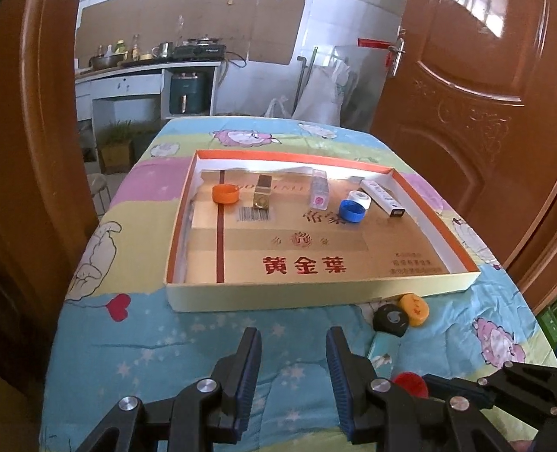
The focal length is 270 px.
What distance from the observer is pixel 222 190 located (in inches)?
11.37

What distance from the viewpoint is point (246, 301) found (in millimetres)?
182

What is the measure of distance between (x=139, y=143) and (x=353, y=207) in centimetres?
177.7

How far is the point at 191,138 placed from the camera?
465 millimetres

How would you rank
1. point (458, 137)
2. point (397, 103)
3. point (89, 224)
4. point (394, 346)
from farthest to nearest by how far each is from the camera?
1. point (397, 103)
2. point (458, 137)
3. point (89, 224)
4. point (394, 346)

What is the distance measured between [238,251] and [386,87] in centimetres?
108.6

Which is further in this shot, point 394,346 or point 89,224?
point 89,224

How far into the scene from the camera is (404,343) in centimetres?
18.0

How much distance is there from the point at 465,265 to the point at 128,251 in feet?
1.146

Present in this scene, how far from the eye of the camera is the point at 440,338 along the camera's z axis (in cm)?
18.6

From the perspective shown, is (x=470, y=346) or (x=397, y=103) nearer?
(x=470, y=346)

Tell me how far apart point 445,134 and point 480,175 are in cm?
19.6

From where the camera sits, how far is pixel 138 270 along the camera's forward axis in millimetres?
201

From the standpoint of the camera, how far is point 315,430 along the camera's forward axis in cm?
12.4

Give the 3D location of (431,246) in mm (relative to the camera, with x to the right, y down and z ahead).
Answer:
(191, 21, 293)

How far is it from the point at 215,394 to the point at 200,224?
0.199m

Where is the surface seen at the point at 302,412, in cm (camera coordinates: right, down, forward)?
(1.3, 11.4, 13.3)

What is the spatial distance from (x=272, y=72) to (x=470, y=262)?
204.0 cm

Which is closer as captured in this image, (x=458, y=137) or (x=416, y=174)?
(x=416, y=174)

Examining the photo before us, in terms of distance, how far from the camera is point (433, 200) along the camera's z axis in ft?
1.360

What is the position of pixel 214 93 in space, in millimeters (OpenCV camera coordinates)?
(-399, -829, 1457)

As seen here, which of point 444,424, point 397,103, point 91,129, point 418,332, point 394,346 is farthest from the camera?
point 91,129

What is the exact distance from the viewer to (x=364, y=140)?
2.056ft
